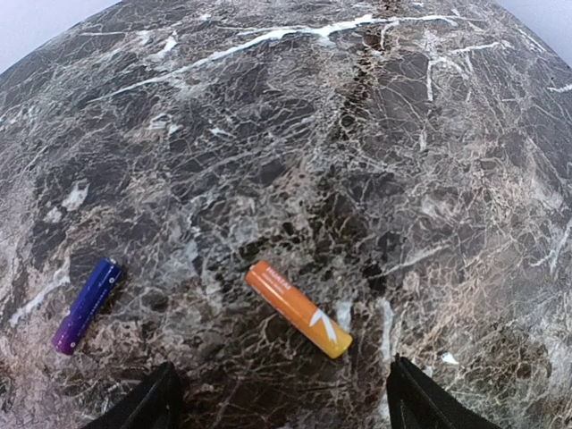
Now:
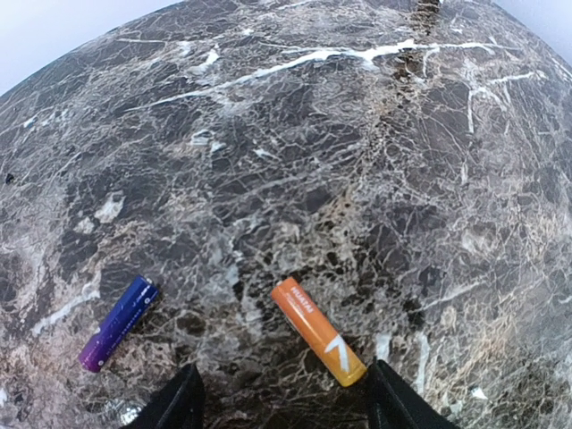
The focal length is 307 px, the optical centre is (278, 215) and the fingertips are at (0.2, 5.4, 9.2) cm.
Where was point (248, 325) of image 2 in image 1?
[208, 298]
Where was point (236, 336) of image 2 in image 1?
[198, 309]
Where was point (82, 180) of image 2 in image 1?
[49, 172]
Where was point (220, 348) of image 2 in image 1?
[183, 322]
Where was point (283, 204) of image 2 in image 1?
[238, 178]
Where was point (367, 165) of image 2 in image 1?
[322, 137]
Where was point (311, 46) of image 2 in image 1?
[267, 27]
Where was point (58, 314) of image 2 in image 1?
[33, 302]
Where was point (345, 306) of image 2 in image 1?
[303, 274]
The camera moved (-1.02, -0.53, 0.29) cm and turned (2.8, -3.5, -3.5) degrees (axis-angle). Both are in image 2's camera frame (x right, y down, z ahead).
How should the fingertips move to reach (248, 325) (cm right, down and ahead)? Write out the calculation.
In image 1: (208, 298)
Lens distortion: small
With the camera's turn undone = (208, 298) rotated by (-2.8, 3.5, 3.5) degrees = (221, 309)
Shift in x = 221 - 248 = -27 px
Pixels from centre = 221 - 278 = -57 px
Depth = (focal length * move right - pixels from centre * move ahead) / shift = (307 * (-1.02) - (-57) * 0.29) / (-27) = (-313.14 - (-16.53)) / (-27) = -296.61 / (-27) = 11.0 cm
Right of the camera ≈ -1.1 cm
Down from the camera ≈ 4.1 cm
Offset = (right, down, depth) - fingertips = (-1.1, 4.1, 11.0) - (0.2, 5.4, 9.2) = (-1.3, -1.3, 1.8) cm
Between the fingers? no
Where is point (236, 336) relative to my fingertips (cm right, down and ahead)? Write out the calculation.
In image 1: (198, 309)
Lens distortion: too large to triangulate
Estimated depth ≈ 10.4 cm
Right of the camera ≈ -1.5 cm
Down from the camera ≈ 4.3 cm
Offset = (right, down, depth) - fingertips = (-1.5, 4.3, 10.4) - (0.2, 5.4, 9.2) = (-1.7, -1.1, 1.2) cm
Between the fingers? maybe
